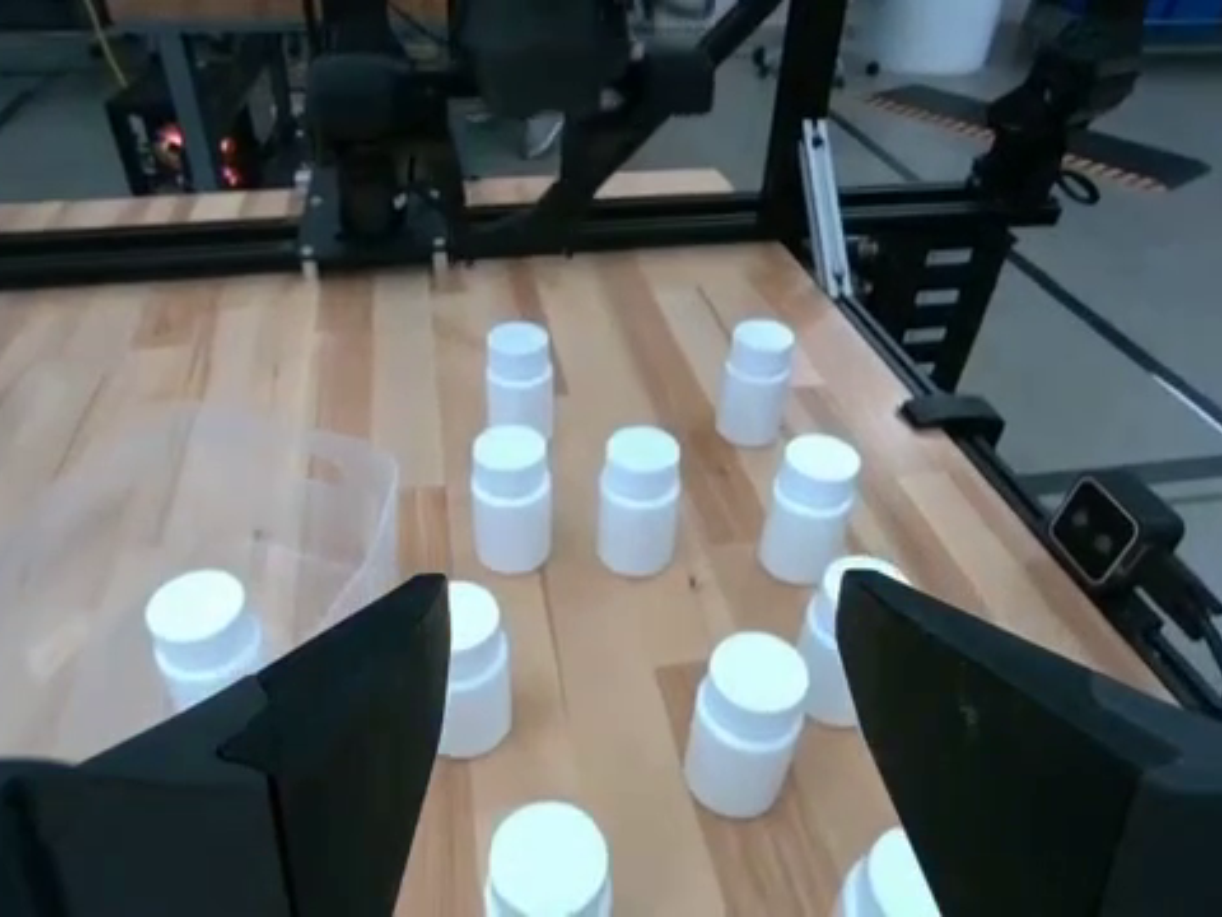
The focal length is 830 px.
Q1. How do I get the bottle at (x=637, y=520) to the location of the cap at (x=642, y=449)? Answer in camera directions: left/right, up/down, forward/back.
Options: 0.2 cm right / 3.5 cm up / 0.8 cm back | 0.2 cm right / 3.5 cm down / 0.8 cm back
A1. 0.2 cm right / 3.5 cm up / 0.8 cm back

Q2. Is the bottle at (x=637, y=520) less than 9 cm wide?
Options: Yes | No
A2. Yes

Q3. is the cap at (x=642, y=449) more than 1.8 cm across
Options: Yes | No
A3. Yes

